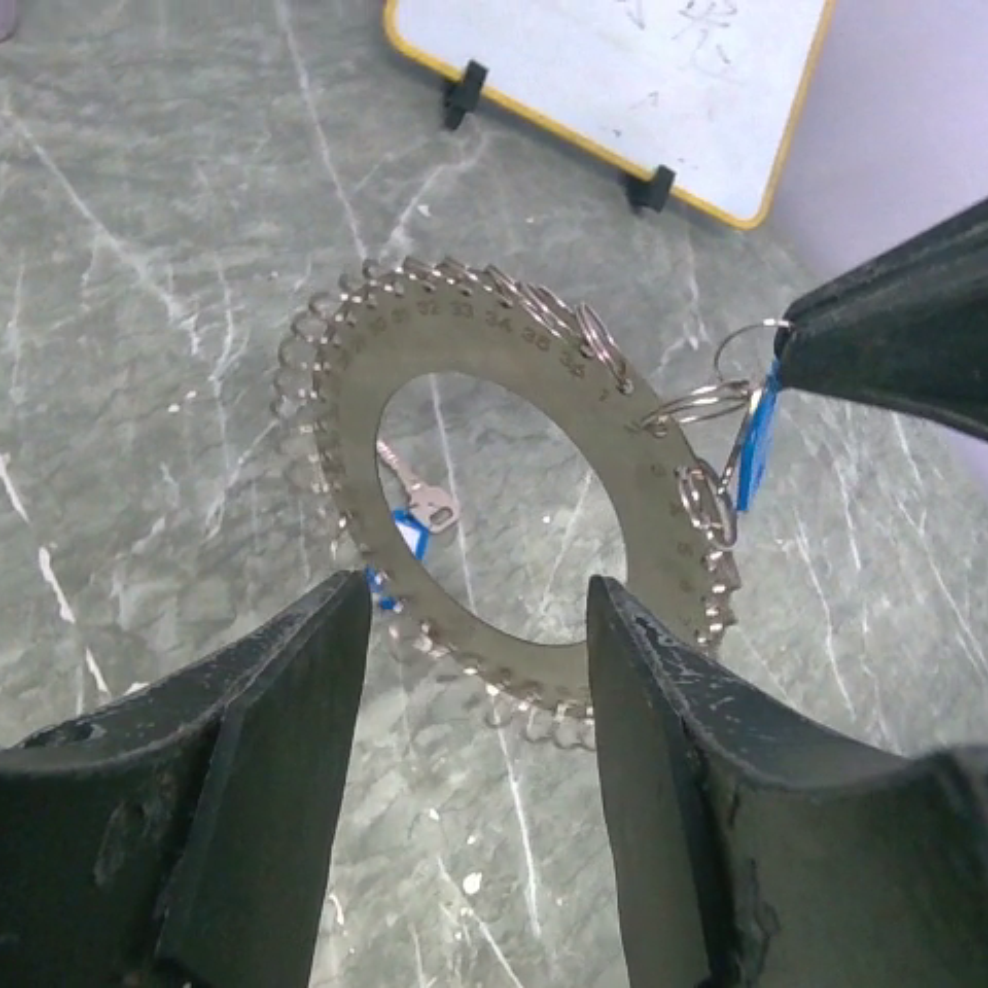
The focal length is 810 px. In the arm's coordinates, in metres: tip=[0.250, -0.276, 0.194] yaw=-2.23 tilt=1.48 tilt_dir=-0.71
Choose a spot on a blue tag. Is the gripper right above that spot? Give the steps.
Blue tag: pixel (754, 453)
Going straight down, the gripper lands at: (279, 809)
Gap right in the image ≈ 0.044 m
Gap up in the image ≈ 0.034 m
Image right, in the arm's axes = (cos(yaw), sin(yaw)) = (cos(-2.23), sin(-2.23)) = (-0.612, -0.790)
Image up, in the arm's axes = (-sin(yaw), cos(yaw)) = (0.790, -0.612)
Move = gap right * image right + gap up * image up = 0.044 * (-0.612, -0.790) + 0.034 * (0.790, -0.612) = (0.000, -0.056) m
Goal = tip + move = (0.250, -0.276) + (0.000, -0.056) = (0.250, -0.332) m
Distance to move = sqrt(0.000^2 + (-0.056)^2) = 0.056 m
Lined up (within 0.02 m)? 0.056 >= 0.02, so no
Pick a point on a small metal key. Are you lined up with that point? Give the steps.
Small metal key: pixel (435, 509)
Going straight down, the gripper lands at: (279, 809)
Gap right in the image ≈ 0.048 m
Gap up in the image ≈ 0.139 m
Image right, in the arm's axes = (cos(yaw), sin(yaw)) = (cos(-2.23), sin(-2.23)) = (-0.612, -0.790)
Image up, in the arm's axes = (-sin(yaw), cos(yaw)) = (0.790, -0.612)
Move = gap right * image right + gap up * image up = 0.048 * (-0.612, -0.790) + 0.139 * (0.790, -0.612) = (0.080, -0.123) m
Goal = tip + move = (0.250, -0.276) + (0.080, -0.123) = (0.330, -0.399) m
Distance to move = sqrt(0.080^2 + (-0.123)^2) = 0.147 m
Lined up (within 0.02 m)? 0.147 >= 0.02, so no
